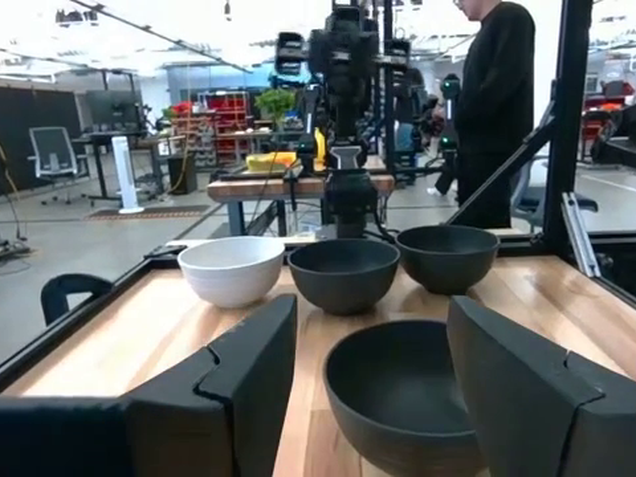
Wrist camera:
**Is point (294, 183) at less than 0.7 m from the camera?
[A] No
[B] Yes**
[A]

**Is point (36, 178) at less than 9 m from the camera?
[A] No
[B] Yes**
[B]

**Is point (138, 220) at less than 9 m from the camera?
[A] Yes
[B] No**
[A]

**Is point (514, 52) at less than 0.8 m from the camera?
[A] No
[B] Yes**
[A]

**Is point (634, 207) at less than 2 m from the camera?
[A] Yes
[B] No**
[B]

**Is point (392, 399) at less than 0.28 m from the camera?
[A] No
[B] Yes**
[A]

